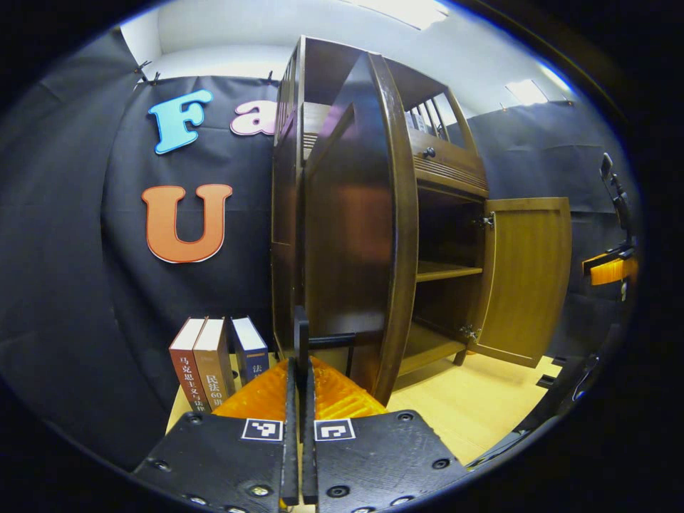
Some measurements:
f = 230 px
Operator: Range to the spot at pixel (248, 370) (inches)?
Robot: It's about 11.9 in away.
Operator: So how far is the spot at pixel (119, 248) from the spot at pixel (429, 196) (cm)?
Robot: About 96.8 cm, straight-line.
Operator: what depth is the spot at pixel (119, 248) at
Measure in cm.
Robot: Approximately 48.5 cm.
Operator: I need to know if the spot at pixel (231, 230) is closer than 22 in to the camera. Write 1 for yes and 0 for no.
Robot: 0
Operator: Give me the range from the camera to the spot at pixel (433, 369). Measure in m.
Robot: Somewhere near 0.625 m.
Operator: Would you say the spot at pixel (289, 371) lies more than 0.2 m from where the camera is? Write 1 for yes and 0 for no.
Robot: 0
